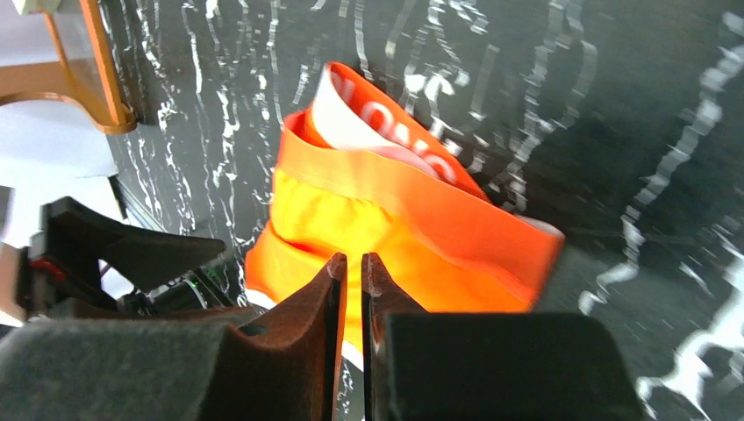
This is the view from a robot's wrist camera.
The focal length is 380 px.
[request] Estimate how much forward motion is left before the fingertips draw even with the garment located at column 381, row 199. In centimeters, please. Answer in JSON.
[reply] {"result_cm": 4}
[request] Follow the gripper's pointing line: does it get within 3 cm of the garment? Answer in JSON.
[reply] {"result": true}
